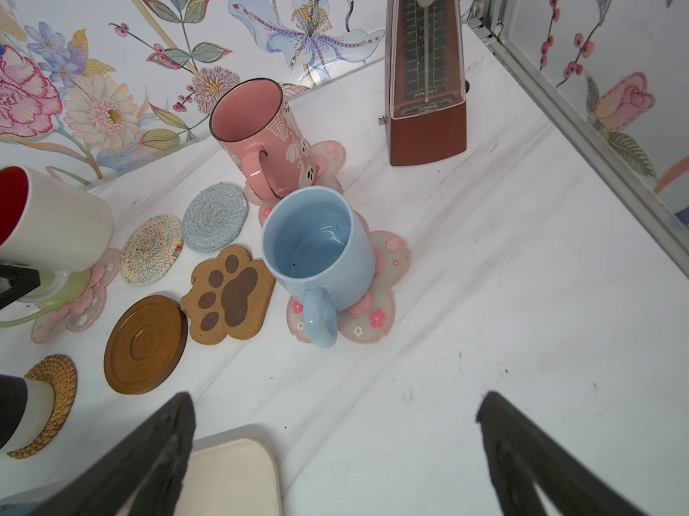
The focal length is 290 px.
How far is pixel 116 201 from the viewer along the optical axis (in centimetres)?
48.0

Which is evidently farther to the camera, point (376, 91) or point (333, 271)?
point (376, 91)

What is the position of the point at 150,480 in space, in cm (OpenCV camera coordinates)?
(-5.1, 5.4, 7.6)

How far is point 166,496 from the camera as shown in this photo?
0.082m

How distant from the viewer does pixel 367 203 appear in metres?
0.360

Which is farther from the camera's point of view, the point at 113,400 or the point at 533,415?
the point at 113,400

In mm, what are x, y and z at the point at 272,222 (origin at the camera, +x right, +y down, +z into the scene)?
(-71, -34, 279)

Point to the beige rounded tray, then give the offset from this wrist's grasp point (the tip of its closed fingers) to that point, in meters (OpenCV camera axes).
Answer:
(235, 474), offset (-0.098, 0.143, 0.179)

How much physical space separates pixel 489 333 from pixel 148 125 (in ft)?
1.979

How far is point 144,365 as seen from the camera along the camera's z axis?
33.6cm

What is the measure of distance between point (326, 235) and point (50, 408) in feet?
1.269

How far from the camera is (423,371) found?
0.902 feet

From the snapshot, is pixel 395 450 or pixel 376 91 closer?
pixel 395 450

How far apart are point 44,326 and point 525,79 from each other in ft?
2.508

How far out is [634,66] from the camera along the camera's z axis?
0.306 m

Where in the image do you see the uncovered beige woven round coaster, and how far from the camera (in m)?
(150,256), 0.404 m

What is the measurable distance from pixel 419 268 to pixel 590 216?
17.1 centimetres

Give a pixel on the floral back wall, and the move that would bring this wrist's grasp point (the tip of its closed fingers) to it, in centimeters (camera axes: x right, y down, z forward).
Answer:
[65, 90], offset (-42.9, -29.0, 32.3)

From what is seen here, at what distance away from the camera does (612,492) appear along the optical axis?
0.203 ft

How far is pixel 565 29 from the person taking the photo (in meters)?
0.367
